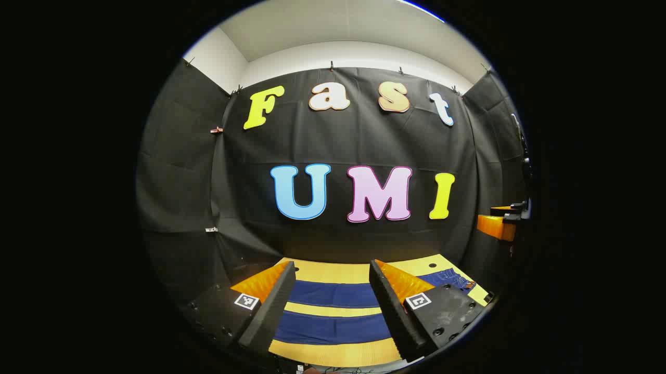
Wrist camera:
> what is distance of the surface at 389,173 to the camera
Roughly 741 millimeters
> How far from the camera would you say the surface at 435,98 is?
Roughly 647 millimeters
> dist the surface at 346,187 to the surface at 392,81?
Roughly 702 millimeters
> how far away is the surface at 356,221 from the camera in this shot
Roughly 790 millimeters
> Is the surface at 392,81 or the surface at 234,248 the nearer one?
The surface at 392,81
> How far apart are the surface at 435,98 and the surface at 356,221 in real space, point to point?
Roughly 872 millimeters
